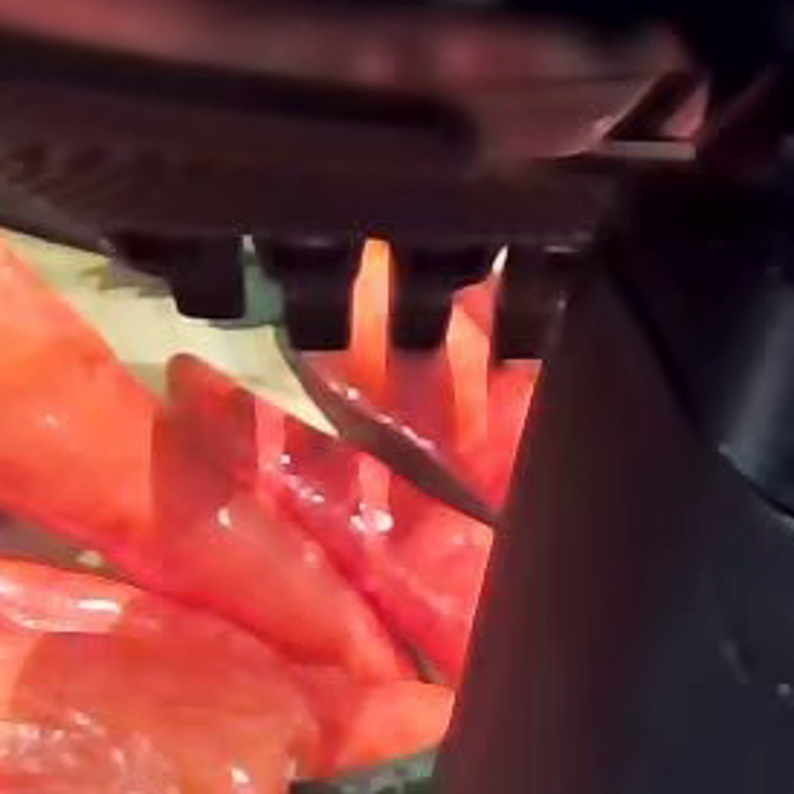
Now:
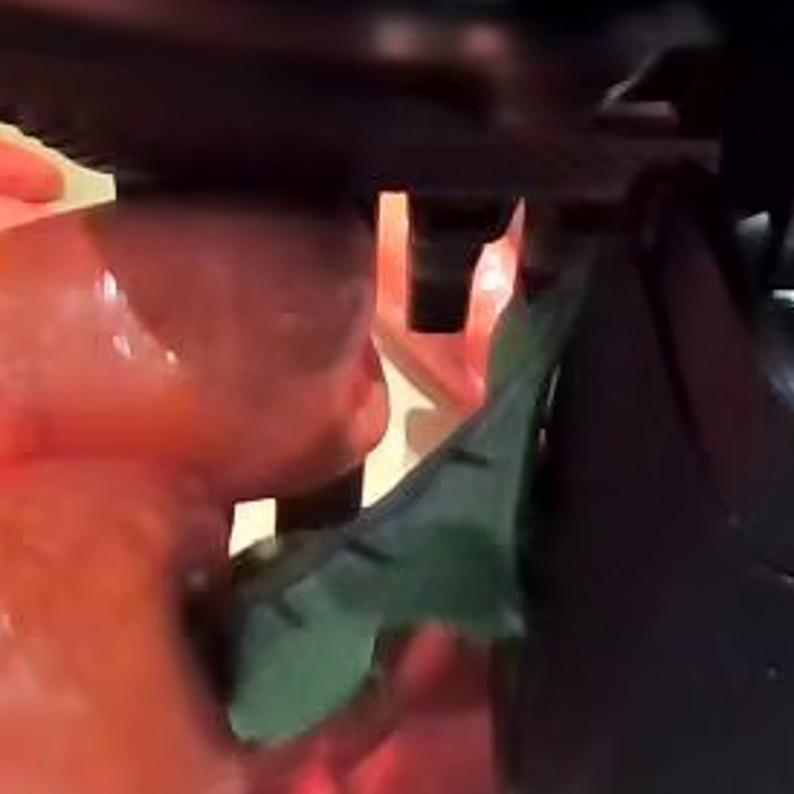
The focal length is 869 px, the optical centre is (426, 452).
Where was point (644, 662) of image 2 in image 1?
on the gripper
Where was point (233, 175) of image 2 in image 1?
on the gripper
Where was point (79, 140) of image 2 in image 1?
on the gripper
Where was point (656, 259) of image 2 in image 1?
on the gripper
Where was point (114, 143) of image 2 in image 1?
on the gripper
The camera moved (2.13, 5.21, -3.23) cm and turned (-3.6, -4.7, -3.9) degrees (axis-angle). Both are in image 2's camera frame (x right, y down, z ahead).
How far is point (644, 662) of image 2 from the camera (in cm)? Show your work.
Same point in image 1: it moves with the camera, so can't triangulate
Depth by eye ≈ 6.0 cm
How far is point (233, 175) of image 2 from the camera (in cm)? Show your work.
Same point in image 1: it moves with the camera, so can't triangulate
Depth by eye ≈ 6.7 cm
